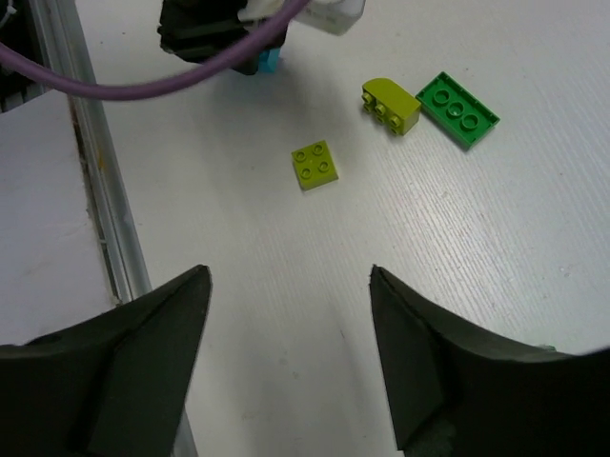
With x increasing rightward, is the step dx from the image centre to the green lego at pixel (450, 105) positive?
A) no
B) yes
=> B
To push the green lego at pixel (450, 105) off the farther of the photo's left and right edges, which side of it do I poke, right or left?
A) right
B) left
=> A
